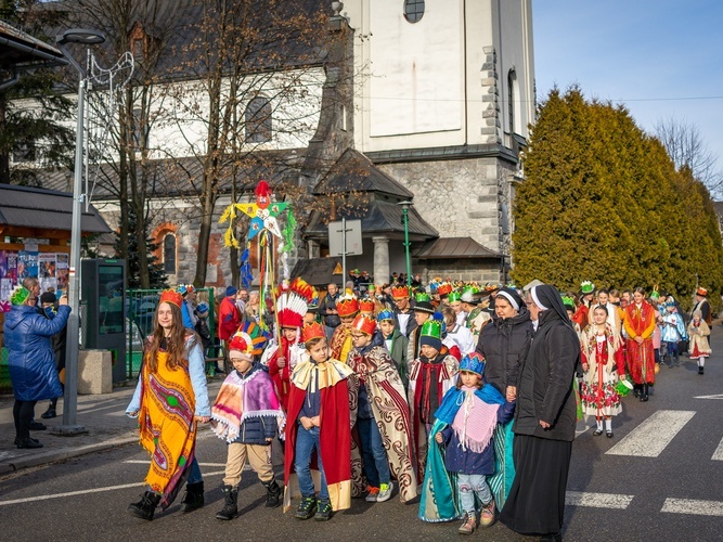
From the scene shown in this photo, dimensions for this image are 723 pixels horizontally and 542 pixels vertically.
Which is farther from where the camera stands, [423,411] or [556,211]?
[556,211]

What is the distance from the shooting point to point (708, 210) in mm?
52017

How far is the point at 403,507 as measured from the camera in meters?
7.37

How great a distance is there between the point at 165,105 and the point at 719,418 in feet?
79.3

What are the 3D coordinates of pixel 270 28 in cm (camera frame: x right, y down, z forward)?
(-263, -701, 2477)

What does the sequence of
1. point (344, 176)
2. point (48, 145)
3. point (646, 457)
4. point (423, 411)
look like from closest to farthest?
1. point (423, 411)
2. point (646, 457)
3. point (48, 145)
4. point (344, 176)

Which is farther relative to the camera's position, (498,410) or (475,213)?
(475,213)

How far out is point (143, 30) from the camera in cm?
2610

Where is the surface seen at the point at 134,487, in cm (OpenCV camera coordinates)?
(-218, 208, 827)

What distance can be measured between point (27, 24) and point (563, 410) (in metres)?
23.7

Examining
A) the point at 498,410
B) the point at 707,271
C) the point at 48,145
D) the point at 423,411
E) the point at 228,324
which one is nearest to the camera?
the point at 498,410

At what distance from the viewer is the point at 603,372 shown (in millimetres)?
11189

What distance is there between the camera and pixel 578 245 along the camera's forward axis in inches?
1143

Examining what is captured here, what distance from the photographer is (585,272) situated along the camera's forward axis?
2900 centimetres

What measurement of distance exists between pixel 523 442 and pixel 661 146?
40.2 m

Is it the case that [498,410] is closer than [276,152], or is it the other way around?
[498,410]

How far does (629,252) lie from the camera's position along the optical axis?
30.7 meters

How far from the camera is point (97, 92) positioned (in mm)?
14948

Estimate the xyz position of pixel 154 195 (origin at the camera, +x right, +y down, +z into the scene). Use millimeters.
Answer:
(-7776, -2831, 32232)

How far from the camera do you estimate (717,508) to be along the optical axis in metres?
7.03

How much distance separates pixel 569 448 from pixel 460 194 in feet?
92.5

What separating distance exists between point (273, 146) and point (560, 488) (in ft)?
93.8

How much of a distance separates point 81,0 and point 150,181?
32.1ft
